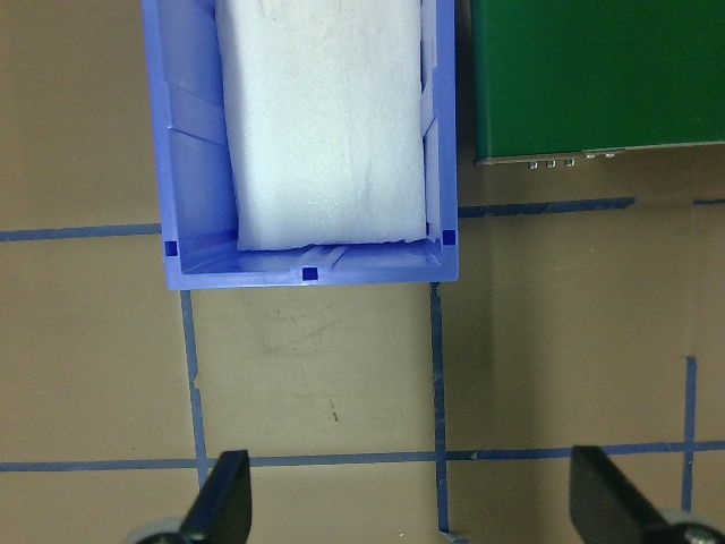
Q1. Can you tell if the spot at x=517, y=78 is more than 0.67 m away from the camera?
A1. No

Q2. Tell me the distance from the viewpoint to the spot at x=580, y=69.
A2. It's 39.5 cm away.

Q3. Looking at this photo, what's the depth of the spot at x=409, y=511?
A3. It's 52.7 cm away.

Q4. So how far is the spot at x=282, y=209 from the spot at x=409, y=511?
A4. They're about 32.5 cm apart.

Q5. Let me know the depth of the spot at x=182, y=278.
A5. Close to 35.9 cm.

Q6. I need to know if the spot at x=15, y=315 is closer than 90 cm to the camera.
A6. Yes

